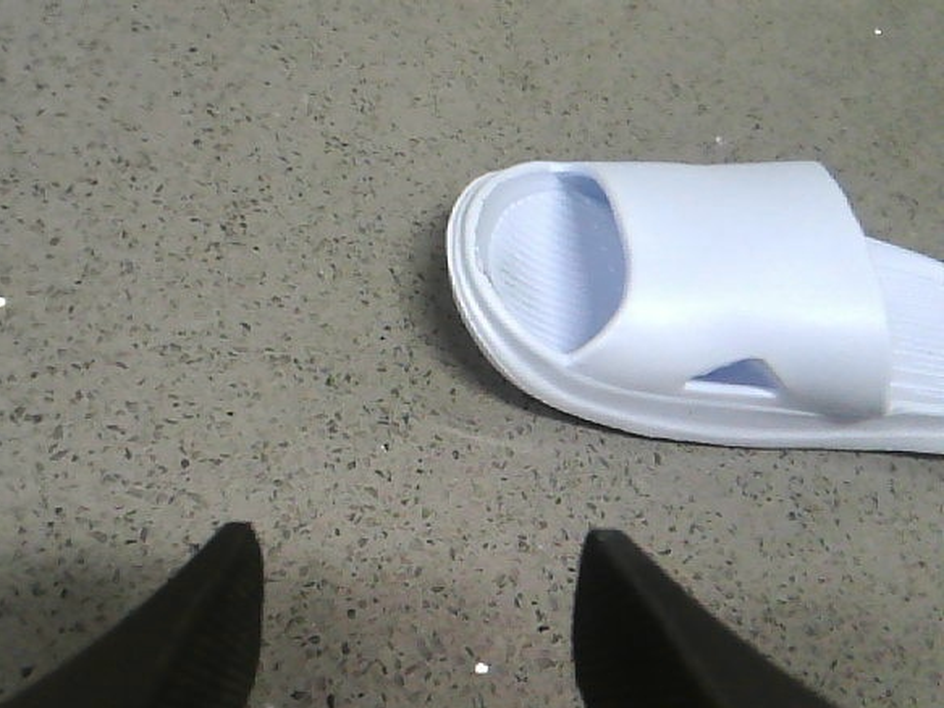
how far left or right do the fingers have to go to be in line with the slipper @ column 691, row 303
A: right: 3.0 in
B: left: 3.0 in
Answer:
A
How much does the wrist need to advance for the fingertips to be even with the slipper @ column 691, row 303?
A: 9.9 in
B: 2.2 in
C: 20.9 in
D: 4.7 in
Answer:
D
